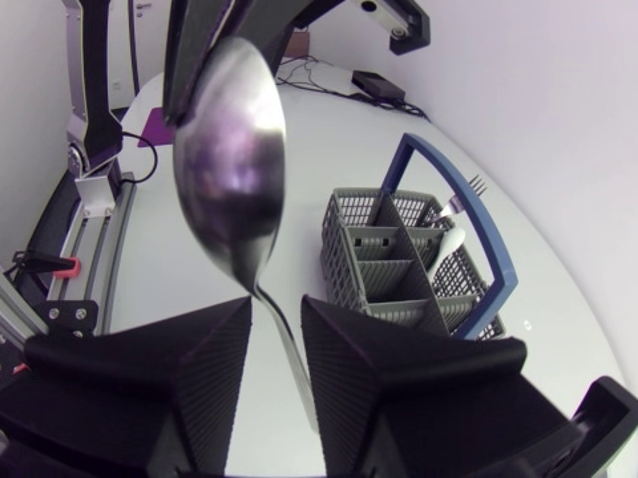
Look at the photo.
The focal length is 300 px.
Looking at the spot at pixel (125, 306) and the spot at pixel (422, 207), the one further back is the spot at pixel (422, 207).
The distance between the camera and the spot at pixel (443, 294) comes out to 36.5 centimetres.
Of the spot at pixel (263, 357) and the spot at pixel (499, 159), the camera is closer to the spot at pixel (263, 357).
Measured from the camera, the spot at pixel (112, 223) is 36.2 centimetres away.
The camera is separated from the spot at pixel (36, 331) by 16.5 centimetres.
